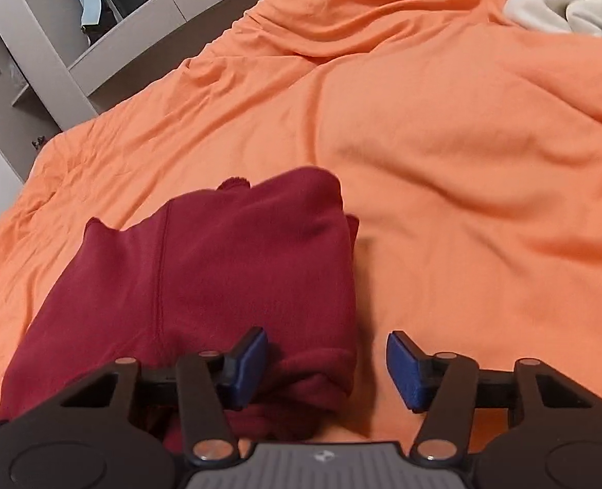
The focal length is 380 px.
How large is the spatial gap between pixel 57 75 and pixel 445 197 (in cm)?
222.6

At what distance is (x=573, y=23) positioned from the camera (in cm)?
27.6

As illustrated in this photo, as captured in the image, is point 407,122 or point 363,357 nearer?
point 363,357

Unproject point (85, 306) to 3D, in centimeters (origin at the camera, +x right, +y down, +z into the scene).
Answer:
(-14.4, 4.1, 22.4)

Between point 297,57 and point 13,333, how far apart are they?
733 mm

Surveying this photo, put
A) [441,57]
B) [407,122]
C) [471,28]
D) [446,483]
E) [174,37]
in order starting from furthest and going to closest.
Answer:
[174,37]
[471,28]
[441,57]
[407,122]
[446,483]

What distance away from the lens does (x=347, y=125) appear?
338 millimetres

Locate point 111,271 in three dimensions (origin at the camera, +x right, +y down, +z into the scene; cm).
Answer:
(-14.9, 2.0, 27.3)

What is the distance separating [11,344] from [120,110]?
0.917 metres

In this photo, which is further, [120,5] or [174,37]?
[120,5]

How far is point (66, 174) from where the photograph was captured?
1.174m

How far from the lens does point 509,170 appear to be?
0.213 m

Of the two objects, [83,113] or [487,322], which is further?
[83,113]

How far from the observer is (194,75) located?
2.695 feet

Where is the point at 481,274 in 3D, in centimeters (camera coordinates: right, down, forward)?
(9.4, 1.6, 18.4)

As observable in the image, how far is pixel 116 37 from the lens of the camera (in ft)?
5.115

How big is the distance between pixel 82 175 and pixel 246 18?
73.8 centimetres

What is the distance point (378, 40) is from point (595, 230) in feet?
1.798

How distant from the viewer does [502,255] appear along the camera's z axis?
0.181m

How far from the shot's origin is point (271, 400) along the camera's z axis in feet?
0.440

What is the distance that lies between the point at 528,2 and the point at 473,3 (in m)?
0.208

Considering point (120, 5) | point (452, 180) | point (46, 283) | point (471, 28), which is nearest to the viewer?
point (452, 180)

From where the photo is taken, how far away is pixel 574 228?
162 millimetres
